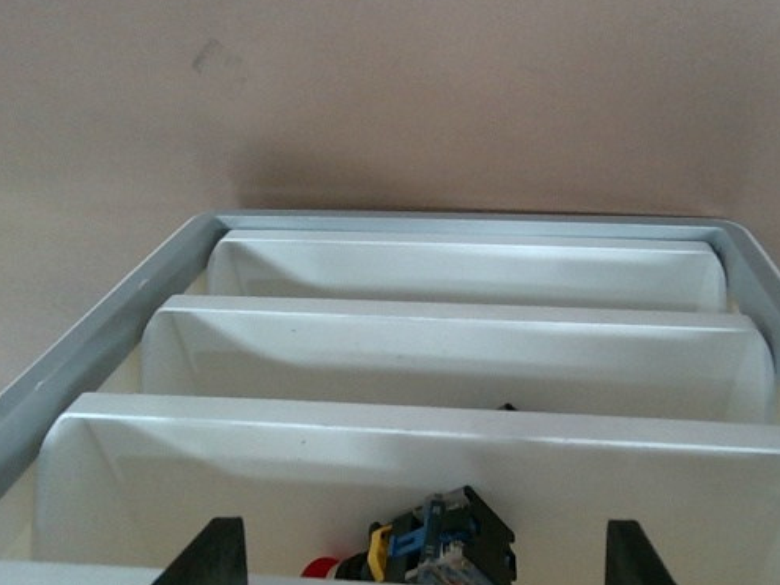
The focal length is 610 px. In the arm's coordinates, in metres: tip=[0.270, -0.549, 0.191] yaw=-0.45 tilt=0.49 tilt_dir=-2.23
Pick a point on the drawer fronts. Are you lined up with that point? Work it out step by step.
Drawer fronts: pixel (479, 341)
Spot straight below the gripper: (428, 554)
Offset right in the image ~ 0.004 m
Offset up in the image ~ -0.008 m, after correcting for the viewing angle (in raw pixels, the point is above the landing spot)
Image right, in the arm's axes = (cos(yaw), sin(yaw)) = (cos(-0.45), sin(-0.45)) = (0.900, -0.435)
Image up, in the arm's axes = (-sin(yaw), cos(yaw)) = (0.435, 0.900)
Move = offset right * image right + offset up * image up = 0.004 * (0.900, -0.435) + (-0.008) * (0.435, 0.900) = (0.000, -0.009) m
Goal = tip + move = (0.270, -0.549) + (0.000, -0.009) = (0.270, -0.558) m
Length of the move = sqrt(0.000**2 + (-0.009)**2) = 0.009 m
Lined up (within 0.02 m)? 0.009 < 0.02, so yes
